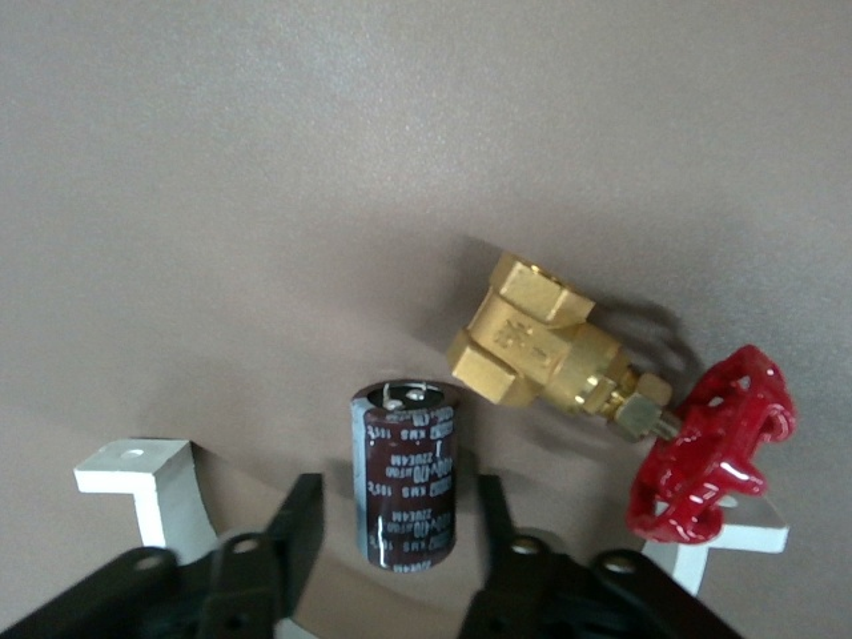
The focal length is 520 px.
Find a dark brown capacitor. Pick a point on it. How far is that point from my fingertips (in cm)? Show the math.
Where the fingertips would meet: at (397, 520), depth ≈ 16.4 cm
Dark brown capacitor: at (406, 473), depth ≈ 13.2 cm
Ahead = object depth - fingertip depth = 13.2 - 16.4 = -3.2 cm
Right of the fingertips ≈ 0.4 cm
Down from the fingertips ≈ -2.4 cm
Straight-line distance = √(ahead² + right² + down²) = √((-3.2)² + 0.4² + (-2.4)²) = 4.0 cm
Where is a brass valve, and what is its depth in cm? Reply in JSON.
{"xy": [533, 346], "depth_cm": 12.7}
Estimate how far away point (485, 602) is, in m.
0.090
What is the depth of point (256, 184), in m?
0.150
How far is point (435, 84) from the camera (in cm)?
13.7
